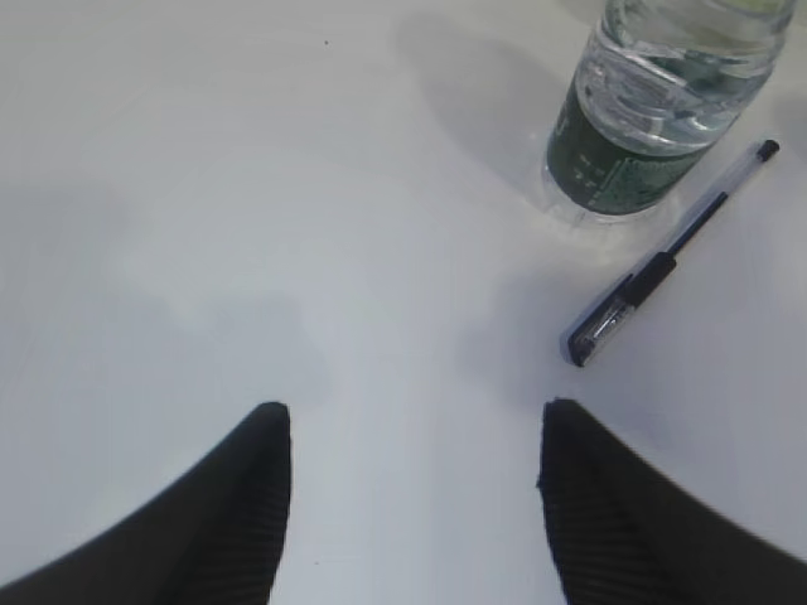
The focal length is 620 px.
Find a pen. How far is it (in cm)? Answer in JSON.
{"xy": [634, 289], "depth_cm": 29.0}
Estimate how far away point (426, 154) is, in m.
0.319
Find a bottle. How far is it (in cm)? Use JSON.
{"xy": [671, 69], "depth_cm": 19.1}
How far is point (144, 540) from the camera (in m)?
0.074
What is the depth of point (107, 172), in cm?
32.1
